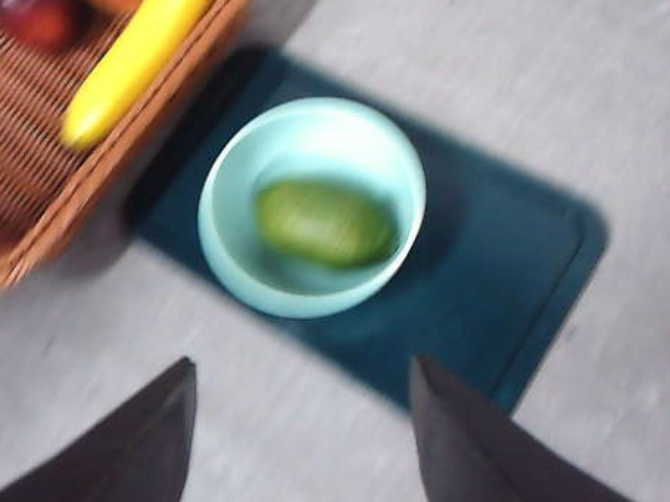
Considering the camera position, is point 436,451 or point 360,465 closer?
point 436,451

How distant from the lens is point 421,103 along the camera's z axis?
423 mm

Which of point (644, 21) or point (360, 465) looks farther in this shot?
point (644, 21)

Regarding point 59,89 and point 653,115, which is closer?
point 653,115

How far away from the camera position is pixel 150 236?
418mm

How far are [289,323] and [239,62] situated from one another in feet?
0.598

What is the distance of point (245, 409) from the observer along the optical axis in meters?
0.387

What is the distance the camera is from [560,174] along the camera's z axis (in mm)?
400

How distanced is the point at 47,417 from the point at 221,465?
0.369ft

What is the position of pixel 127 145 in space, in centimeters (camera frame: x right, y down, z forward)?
(-11.9, -6.1, 37.4)

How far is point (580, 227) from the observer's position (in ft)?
1.266

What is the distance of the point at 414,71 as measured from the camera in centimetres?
42.9

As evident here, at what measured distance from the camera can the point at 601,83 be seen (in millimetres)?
412

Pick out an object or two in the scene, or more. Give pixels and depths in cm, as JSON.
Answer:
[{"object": "teal bowl", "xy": [309, 127], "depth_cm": 37.3}, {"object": "avocado", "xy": [324, 221], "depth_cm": 35.1}]

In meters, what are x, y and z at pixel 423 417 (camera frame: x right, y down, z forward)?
(0.014, 0.027, 0.111)

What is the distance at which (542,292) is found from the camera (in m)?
0.381

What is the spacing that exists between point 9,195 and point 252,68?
0.602 feet

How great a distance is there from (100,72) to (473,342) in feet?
0.900
